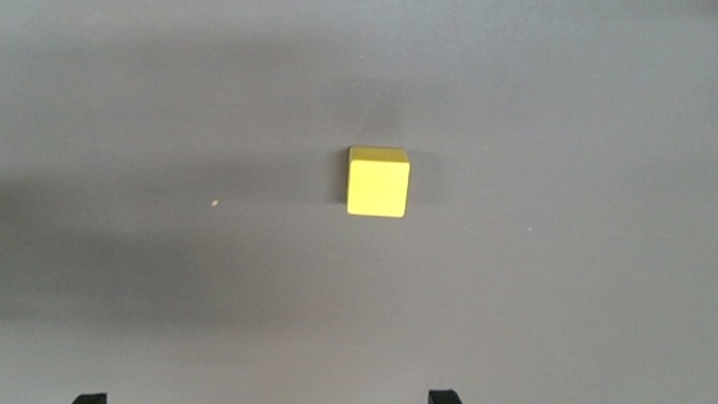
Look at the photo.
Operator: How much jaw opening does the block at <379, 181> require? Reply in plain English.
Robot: Maybe 53 millimetres.
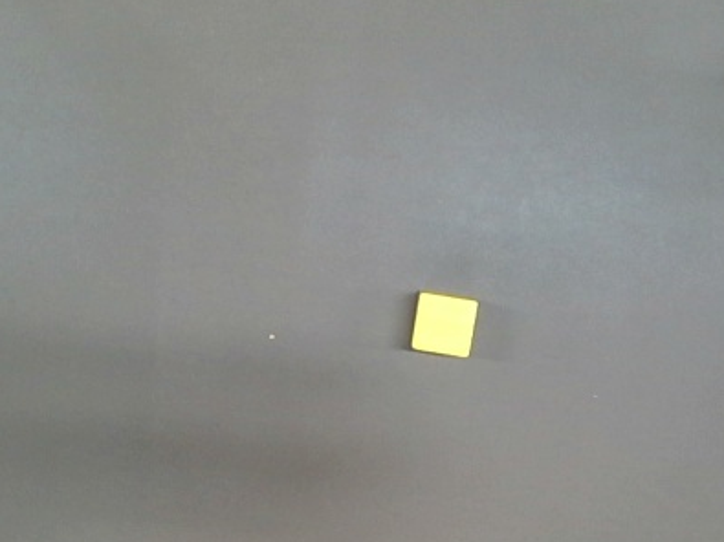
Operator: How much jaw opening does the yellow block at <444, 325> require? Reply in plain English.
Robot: Maybe 55 millimetres.
